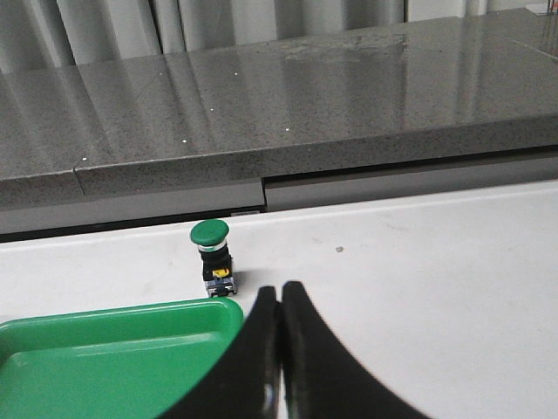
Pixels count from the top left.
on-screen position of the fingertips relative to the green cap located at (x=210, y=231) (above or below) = below
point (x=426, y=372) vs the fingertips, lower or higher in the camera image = lower
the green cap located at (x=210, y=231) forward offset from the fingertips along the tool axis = 28 cm
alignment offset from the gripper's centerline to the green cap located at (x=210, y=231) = 7 cm left, then 11 cm down
